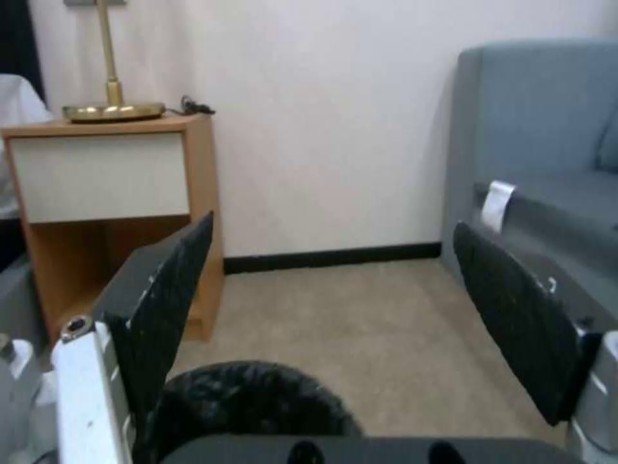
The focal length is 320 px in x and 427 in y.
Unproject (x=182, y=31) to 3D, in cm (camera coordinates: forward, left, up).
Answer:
(95.6, 38.8, 46.1)

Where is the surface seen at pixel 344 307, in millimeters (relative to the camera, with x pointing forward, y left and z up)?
(951, -109, -171)

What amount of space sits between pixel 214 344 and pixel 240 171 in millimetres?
444

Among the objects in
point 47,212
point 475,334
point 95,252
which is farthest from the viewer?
point 95,252

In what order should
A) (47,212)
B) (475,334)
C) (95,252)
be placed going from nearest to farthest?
(47,212) < (475,334) < (95,252)

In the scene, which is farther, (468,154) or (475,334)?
(468,154)

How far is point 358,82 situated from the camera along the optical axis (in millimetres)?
1037

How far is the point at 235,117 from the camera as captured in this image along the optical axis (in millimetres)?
1025

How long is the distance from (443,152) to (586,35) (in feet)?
1.790

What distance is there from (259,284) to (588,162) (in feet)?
3.507

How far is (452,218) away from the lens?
1095mm

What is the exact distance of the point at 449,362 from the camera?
0.755 meters

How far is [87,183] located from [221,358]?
43.6 centimetres

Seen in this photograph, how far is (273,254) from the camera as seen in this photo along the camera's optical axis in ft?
3.717

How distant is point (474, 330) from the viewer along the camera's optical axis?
0.851 m

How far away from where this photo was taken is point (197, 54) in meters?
0.973

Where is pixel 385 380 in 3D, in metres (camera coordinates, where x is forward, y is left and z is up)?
(0.715, -0.176, -0.255)

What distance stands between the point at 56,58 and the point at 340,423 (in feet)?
3.686

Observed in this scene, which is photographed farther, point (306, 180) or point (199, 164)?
point (306, 180)

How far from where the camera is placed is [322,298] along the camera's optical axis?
0.993 metres

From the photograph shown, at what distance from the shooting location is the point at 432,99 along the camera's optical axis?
1071 mm

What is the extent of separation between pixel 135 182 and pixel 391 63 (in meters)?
0.811

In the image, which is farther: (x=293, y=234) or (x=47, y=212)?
(x=293, y=234)
